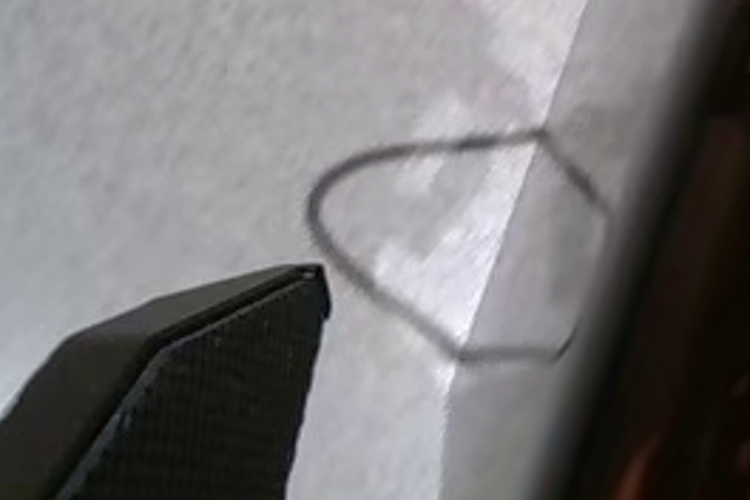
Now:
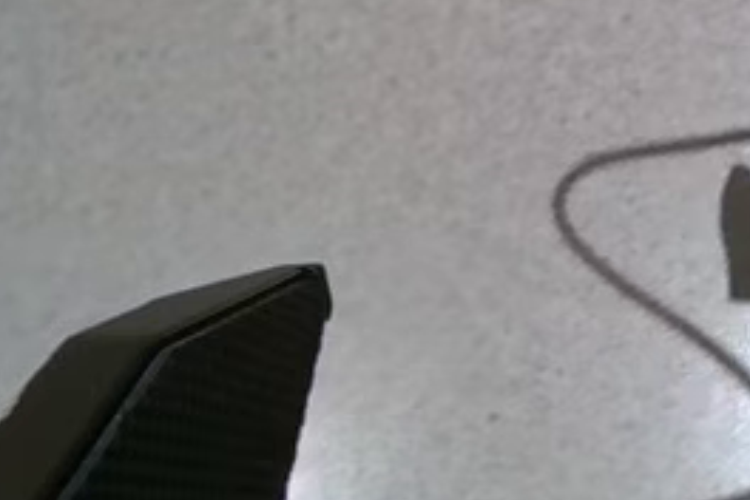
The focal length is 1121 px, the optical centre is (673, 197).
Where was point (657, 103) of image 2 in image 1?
[329, 59]
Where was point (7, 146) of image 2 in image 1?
out of view
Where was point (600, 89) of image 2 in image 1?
[267, 38]
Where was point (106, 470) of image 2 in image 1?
on the gripper
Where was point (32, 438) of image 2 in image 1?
on the gripper
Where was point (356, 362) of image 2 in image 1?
out of view
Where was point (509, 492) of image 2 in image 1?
hidden
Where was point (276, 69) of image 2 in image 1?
out of view
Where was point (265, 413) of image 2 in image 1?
on the gripper
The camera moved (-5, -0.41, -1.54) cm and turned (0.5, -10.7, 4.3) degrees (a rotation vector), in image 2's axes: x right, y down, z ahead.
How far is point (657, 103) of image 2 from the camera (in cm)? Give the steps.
Match in image 1: (329, 59)
Lens distortion: small
Corrected for the turn = (329, 59) rotated by (-0.5, 10.7, -4.3) degrees = (540, 92)
Shift in x = 540 - 657 = -117 px
Pixels from centre = 540 - 673 = -133 px
Depth = (focal length * move right - pixels from centre * move ahead) / shift = (1121 * (-5) - (-133) * (-1.54)) / (-117) = (-5605 - 204.82) / (-117) = -5809.82 / (-117) = 49.7 cm
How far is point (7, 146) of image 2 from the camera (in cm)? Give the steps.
Match in image 1: out of view, so can't triangulate
Estimated depth: about 54.5 cm
